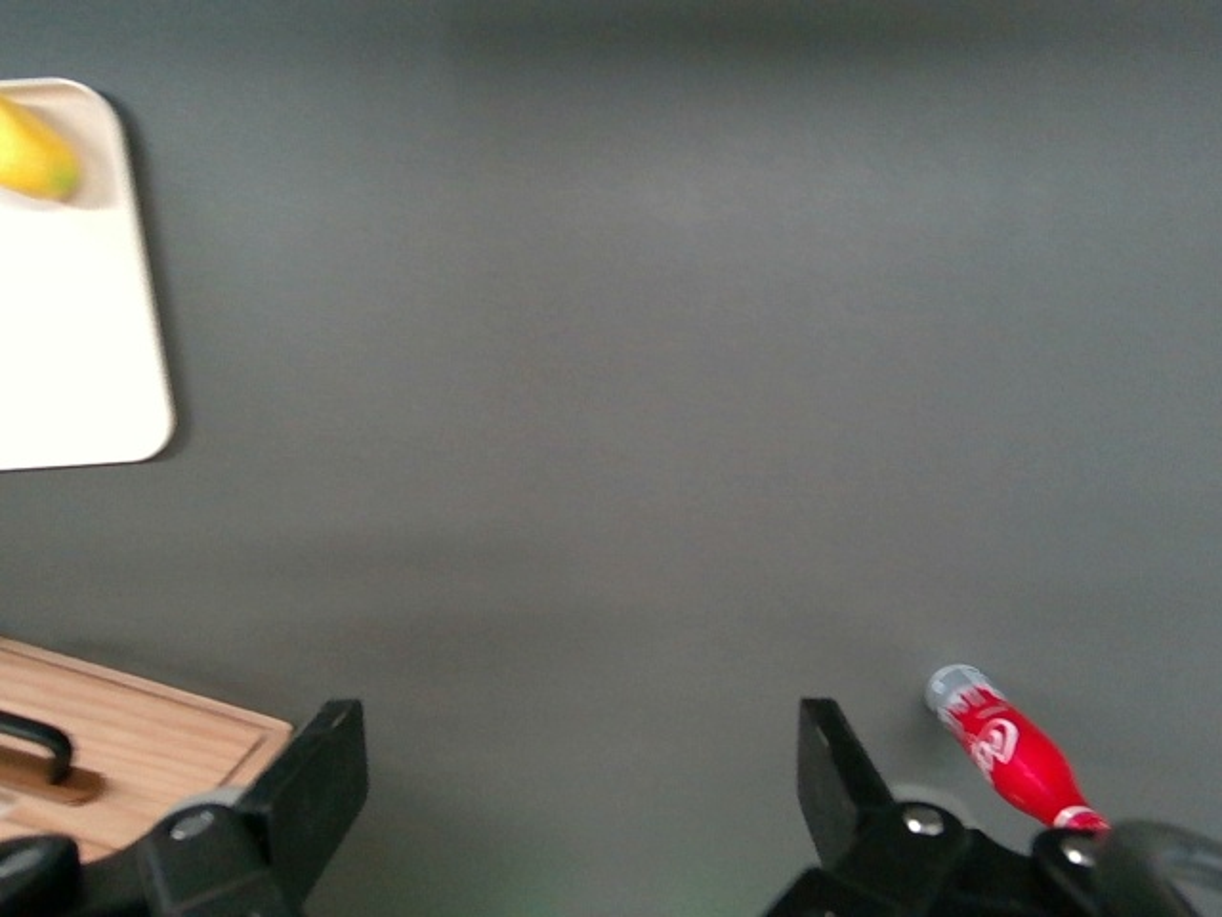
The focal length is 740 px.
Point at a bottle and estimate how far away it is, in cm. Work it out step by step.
Position in the image: (1001, 742)
Edges: (989, 781), (1041, 730)
Span in pixels = √((1041 − 989)² + (781 − 730)²) = 73 px
True span ≈ 5.1 cm
Distance = focal length × true span / span in pixels = 740 × 5.1 / 73 = 51.7 cm
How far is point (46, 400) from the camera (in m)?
0.546
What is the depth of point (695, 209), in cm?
53.7
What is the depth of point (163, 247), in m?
0.530
